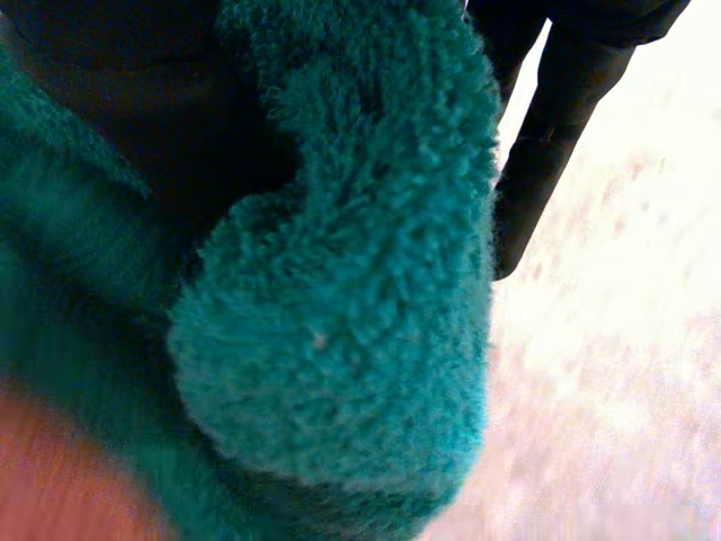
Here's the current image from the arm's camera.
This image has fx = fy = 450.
**Question:** How far is point (x=506, y=285) from me, looking through this camera in m?
**Answer:** 0.507m

**Question:** If you measured straight from point (x=506, y=285) to point (x=592, y=320) with a ruler, what would you get in m?
**Answer:** 0.106m

**Question:** How far would I have to move to get from point (x=717, y=264) to point (x=626, y=433) in a straight line in m?
**Answer:** 0.226m

**Question:** I need the actual distance from point (x=523, y=523) to point (x=535, y=302), not the on-screen one. (Unit: m)
**Answer:** 0.241m

**Question:** Could you estimate how far point (x=523, y=523) is from the camera in m?
**Answer:** 0.479m

